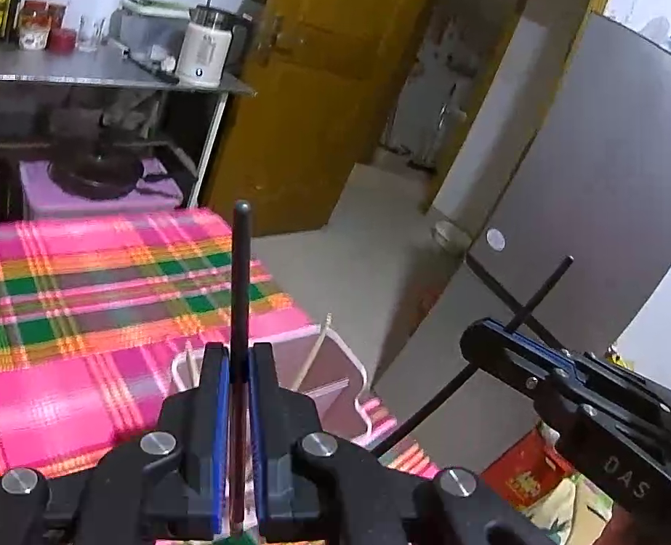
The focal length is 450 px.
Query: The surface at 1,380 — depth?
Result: 32.4cm
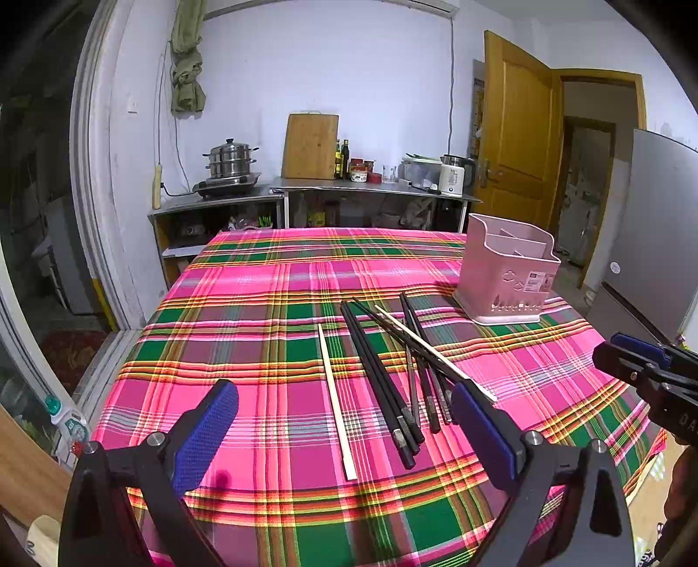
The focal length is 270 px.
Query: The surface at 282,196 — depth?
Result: 119.5cm
